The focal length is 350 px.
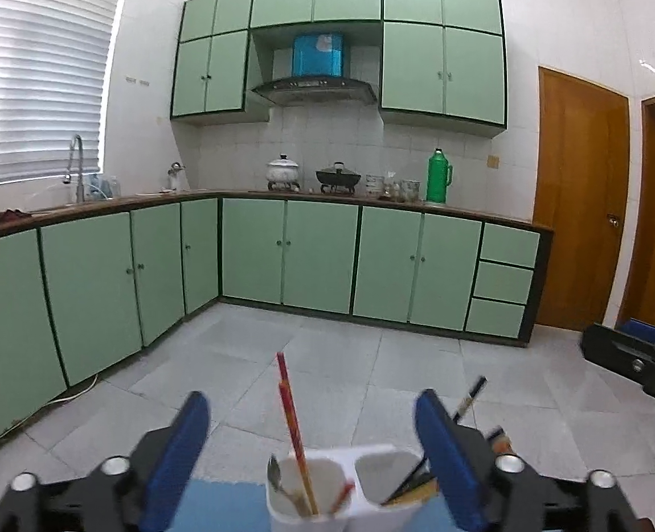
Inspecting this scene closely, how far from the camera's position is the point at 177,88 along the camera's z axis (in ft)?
7.274

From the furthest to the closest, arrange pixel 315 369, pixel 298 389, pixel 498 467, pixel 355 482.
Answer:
1. pixel 315 369
2. pixel 298 389
3. pixel 355 482
4. pixel 498 467

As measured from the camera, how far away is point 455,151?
2.297 m

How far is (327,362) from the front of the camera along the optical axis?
5.546 feet

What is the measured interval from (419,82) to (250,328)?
1.806 metres

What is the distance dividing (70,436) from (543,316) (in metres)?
3.054

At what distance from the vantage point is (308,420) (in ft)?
4.046

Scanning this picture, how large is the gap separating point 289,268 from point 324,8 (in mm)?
1789

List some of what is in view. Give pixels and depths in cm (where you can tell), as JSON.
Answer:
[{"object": "blinds", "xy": [9, 68]}, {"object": "spoon", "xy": [275, 475], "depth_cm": 25.8}, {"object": "cabinets", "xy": [95, 285], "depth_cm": 123.5}]

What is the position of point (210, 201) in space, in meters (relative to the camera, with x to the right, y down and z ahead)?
(-0.740, -0.422, 2.121)

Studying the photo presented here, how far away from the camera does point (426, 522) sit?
0.324 metres

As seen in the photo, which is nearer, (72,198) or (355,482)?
(355,482)

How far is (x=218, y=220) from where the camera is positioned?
2.253 meters

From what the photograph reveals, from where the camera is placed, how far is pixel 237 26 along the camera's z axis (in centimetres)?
200.6

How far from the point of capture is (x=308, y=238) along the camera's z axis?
213.9cm

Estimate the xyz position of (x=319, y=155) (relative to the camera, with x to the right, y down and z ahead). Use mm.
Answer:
(-52, -831, 2534)

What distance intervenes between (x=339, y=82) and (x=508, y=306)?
1699mm

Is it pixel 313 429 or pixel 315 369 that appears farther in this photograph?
pixel 315 369
